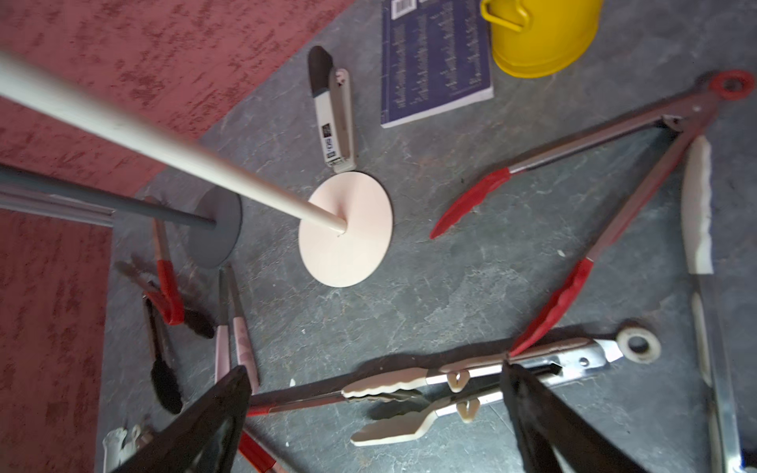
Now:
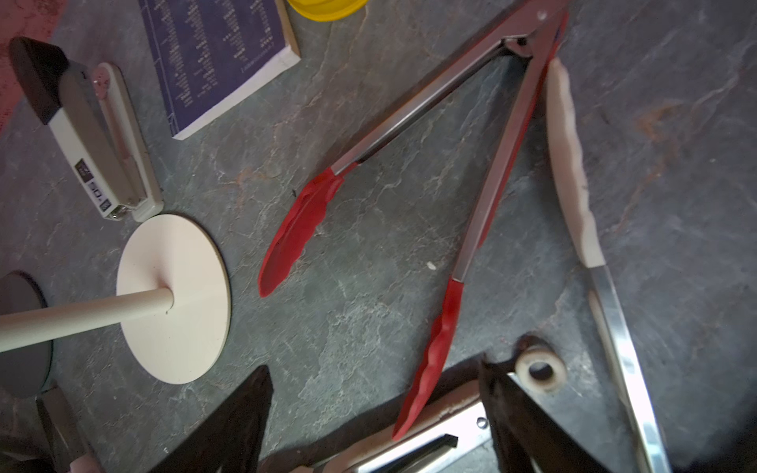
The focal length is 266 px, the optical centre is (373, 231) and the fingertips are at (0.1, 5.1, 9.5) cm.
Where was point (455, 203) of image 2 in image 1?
[592, 215]
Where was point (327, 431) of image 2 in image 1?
[442, 349]
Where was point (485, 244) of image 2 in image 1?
[613, 245]
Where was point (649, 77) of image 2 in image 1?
out of view
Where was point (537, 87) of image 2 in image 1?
[682, 151]
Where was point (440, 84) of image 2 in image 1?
[605, 135]
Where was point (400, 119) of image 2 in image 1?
[568, 149]
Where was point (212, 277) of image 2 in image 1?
[382, 221]
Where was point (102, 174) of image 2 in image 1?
[336, 135]
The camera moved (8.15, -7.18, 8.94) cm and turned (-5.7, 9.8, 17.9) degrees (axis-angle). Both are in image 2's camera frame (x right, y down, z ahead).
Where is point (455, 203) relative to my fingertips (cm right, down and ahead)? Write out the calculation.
Match in image 1: (592, 215)
Lens distortion: small
Without the rotation = (592, 215) rotated by (5.7, -9.8, -17.9) degrees = (511, 137)
Disparity in y = 137 − 203 = -66 px
Pixels from centre = 137 − 231 = -94 px
Depth = (focal length × move down − pixels from centre × move ahead) / disparity = (266 × (-7.18) − (-94) × 8.94) / (-66) = (-1909.88 − (-840.36)) / (-66) = -1069.52 / (-66) = 16.2 cm
Right of the camera = (x − centre x) × depth / focal length = (455 − 373) × 16.2 / 266 = 5.0 cm
Down from the camera = (y − centre y) × depth / focal length = (203 − 231) × 16.2 / 266 = -1.7 cm
Offset = (right, down, depth) − fingertips = (5.0, -1.7, 16.2) − (0.1, 5.1, 9.5) = (4.9, -6.8, 6.7) cm
Is that point where the fingertips would close? no
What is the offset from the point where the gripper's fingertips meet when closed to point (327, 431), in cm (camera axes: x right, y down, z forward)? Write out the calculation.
Match in image 1: (442, 349)
Lens distortion: small
Without the rotation = (442, 349) rotated by (5.7, -9.8, -17.9) degrees = (421, 297)
Disparity in y = 297 − 431 = -134 px
Pixels from centre = 297 − 231 = 66 px
Depth = (focal length × move down − pixels from centre × move ahead) / disparity = (266 × (-7.18) − 66 × 8.94) / (-134) = (-1909.88 − 590.04) / (-134) = -2499.92 / (-134) = 18.7 cm
Right of the camera ≈ -3.2 cm
Down from the camera ≈ 13.2 cm
Offset = (right, down, depth) − fingertips = (-3.2, 13.2, 18.7) − (0.1, 5.1, 9.5) = (-3.3, 8.1, 9.2) cm
Is that point where the fingertips would close? no
